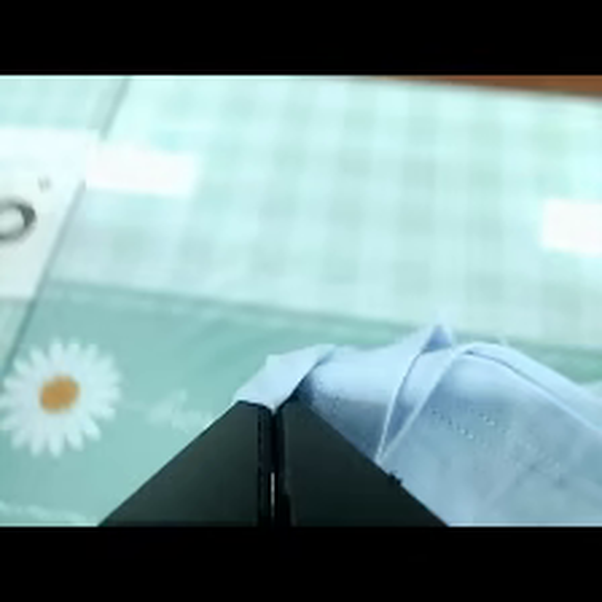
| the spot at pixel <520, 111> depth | 83cm |
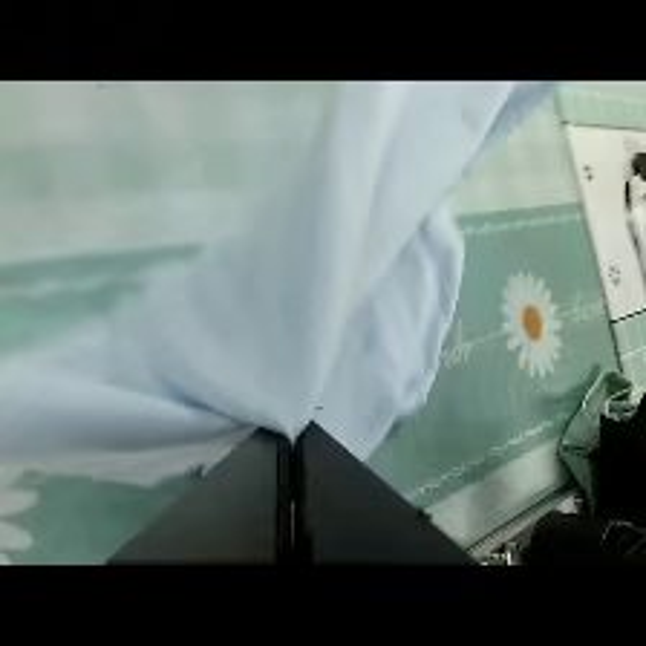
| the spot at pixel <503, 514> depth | 69cm |
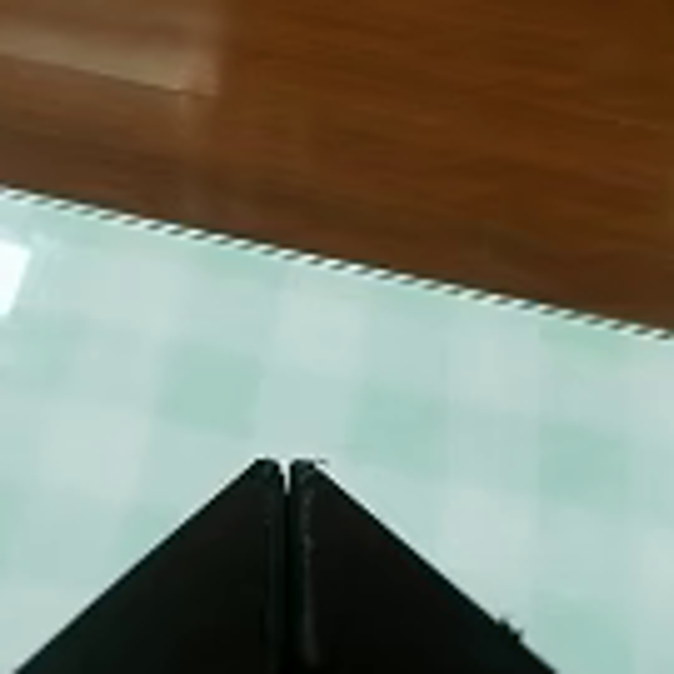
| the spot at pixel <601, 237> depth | 58cm |
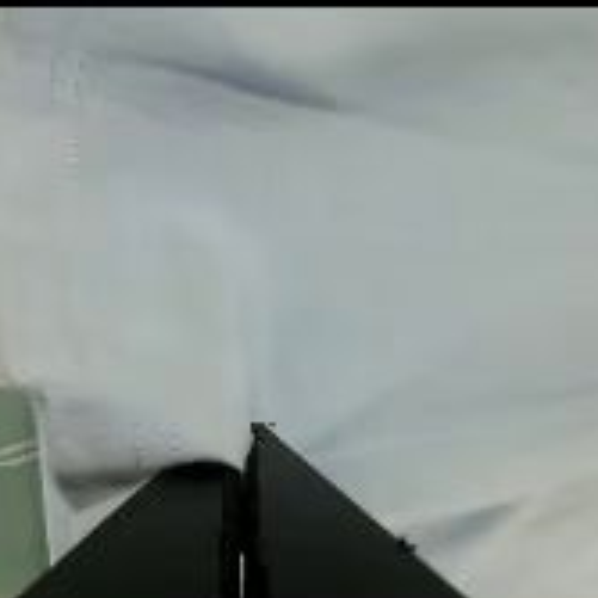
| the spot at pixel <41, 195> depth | 21cm |
